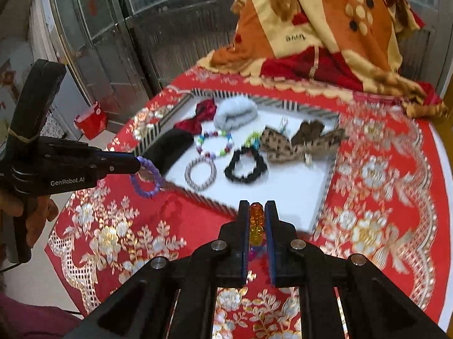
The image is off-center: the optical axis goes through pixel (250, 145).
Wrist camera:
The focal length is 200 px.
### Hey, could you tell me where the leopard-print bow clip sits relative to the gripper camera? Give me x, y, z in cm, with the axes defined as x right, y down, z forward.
[4.0, -1.2, 29.2]

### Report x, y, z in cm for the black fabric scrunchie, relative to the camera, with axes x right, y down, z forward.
[1.1, 1.7, 28.3]

